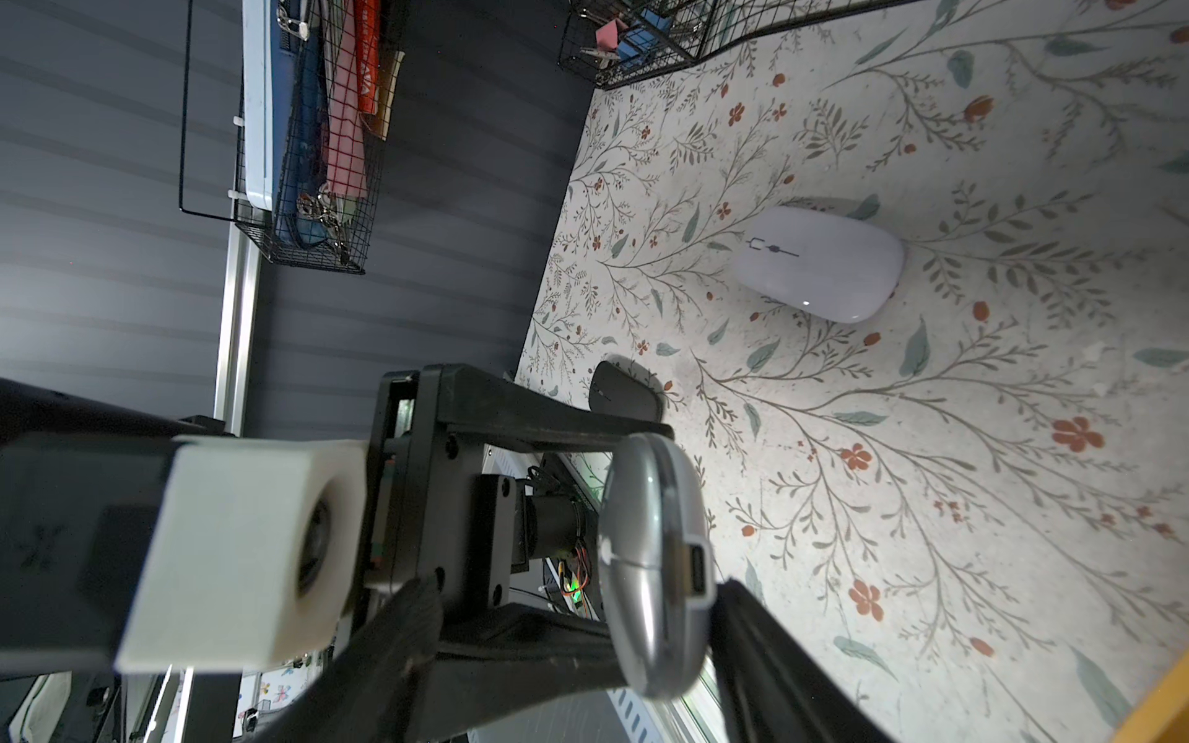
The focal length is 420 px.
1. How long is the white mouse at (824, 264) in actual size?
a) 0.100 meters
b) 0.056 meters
a) 0.100 meters
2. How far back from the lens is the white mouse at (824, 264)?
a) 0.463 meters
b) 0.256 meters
b) 0.256 meters
